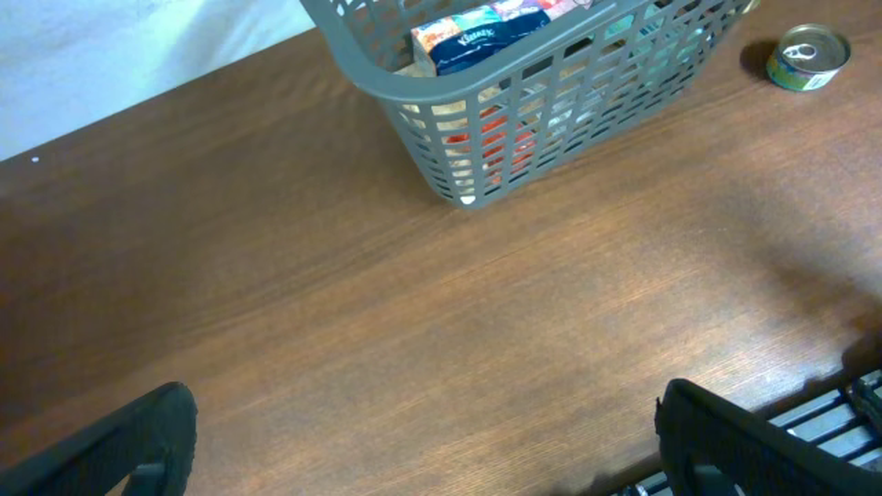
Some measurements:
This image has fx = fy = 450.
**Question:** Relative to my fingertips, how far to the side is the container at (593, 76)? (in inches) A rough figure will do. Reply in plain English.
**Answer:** The left-right offset of the container at (593, 76) with respect to the end effector is 5 in to the right.

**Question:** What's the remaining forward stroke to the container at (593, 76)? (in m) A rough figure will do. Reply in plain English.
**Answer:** The along-axis distance from the fingertips to the container at (593, 76) works out to 0.33 m.

